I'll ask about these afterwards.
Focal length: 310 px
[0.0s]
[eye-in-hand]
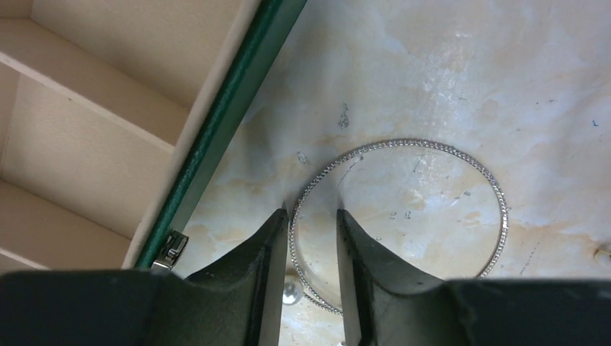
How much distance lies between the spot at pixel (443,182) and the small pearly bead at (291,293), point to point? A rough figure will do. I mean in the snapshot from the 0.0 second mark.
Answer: I'd say 4 inches.
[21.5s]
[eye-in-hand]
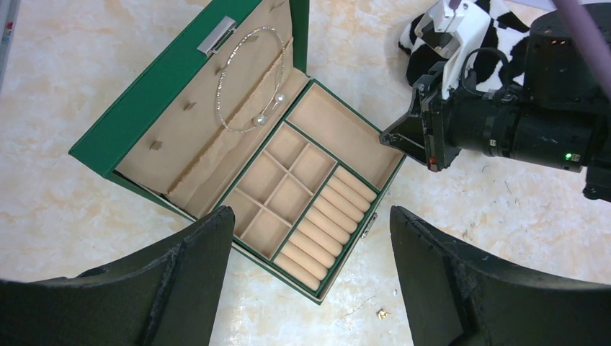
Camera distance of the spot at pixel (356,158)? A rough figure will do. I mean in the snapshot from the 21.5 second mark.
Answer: Close to 16 inches.
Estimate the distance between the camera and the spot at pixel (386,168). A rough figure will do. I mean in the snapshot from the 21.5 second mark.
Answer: The spot at pixel (386,168) sits about 17 inches away.
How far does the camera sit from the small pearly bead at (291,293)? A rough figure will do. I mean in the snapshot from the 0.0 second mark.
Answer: Roughly 7 inches.
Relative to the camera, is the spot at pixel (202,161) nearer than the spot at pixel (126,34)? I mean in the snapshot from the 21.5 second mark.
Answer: yes
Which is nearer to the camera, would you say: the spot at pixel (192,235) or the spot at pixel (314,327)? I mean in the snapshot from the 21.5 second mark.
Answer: Going with the spot at pixel (192,235).
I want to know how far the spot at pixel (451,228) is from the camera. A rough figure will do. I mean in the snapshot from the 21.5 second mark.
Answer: 19 inches or so.
